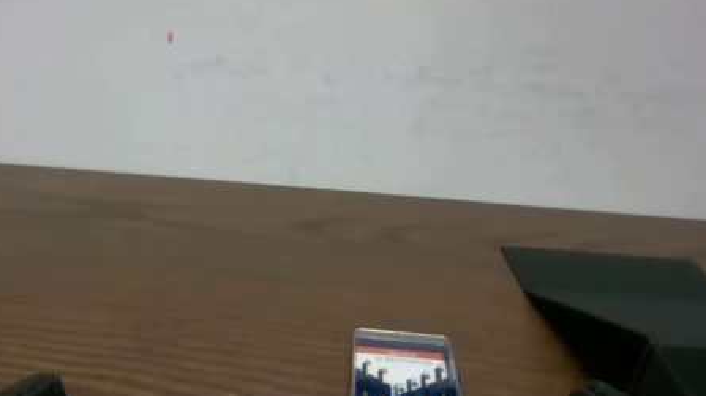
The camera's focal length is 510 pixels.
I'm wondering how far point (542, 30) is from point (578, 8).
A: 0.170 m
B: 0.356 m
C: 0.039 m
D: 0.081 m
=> C: 0.039 m
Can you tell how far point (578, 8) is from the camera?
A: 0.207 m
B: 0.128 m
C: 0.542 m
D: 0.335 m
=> C: 0.542 m
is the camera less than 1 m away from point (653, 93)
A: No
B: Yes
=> B: Yes
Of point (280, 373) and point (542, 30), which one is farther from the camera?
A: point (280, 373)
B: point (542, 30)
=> B: point (542, 30)
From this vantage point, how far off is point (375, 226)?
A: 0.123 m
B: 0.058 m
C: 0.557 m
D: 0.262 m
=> C: 0.557 m
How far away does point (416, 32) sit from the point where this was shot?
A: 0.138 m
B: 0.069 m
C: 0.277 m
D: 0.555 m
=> D: 0.555 m
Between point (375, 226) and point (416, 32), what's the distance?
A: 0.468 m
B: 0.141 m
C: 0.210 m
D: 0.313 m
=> C: 0.210 m
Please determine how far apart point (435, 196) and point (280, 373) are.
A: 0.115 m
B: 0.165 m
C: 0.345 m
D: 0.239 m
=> C: 0.345 m
